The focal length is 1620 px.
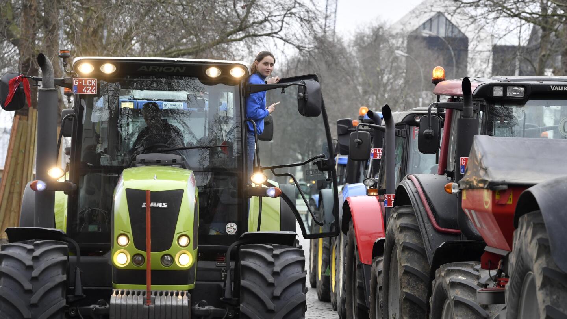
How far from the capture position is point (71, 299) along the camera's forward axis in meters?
11.0

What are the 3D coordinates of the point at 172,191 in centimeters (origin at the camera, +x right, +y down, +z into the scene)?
(-73, 21, 1070)

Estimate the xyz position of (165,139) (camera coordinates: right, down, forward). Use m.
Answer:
(-0.88, -0.15, 12.11)

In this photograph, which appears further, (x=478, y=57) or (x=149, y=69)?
(x=478, y=57)

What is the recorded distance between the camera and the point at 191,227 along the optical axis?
10.8 meters

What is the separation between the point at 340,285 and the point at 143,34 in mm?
12703

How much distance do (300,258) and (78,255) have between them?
1552mm

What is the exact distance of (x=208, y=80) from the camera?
1231 centimetres

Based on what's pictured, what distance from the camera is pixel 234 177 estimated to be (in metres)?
12.4

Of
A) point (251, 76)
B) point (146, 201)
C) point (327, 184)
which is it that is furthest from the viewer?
point (327, 184)

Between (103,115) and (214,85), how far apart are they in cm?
87

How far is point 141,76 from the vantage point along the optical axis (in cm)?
1224

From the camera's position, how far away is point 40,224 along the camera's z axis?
11.9m

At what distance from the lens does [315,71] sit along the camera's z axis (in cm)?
4199

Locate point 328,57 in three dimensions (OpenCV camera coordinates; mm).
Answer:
(1202, -2691, 42828)

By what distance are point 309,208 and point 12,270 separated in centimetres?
321

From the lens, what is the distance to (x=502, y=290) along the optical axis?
7.56 m

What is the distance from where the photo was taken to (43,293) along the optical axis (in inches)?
411

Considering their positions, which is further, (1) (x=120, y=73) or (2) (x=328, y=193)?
(2) (x=328, y=193)

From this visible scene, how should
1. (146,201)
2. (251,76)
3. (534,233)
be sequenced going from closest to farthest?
(534,233)
(146,201)
(251,76)

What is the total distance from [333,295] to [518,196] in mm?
12769

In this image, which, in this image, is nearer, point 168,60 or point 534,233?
point 534,233

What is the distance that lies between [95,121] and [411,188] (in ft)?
8.02
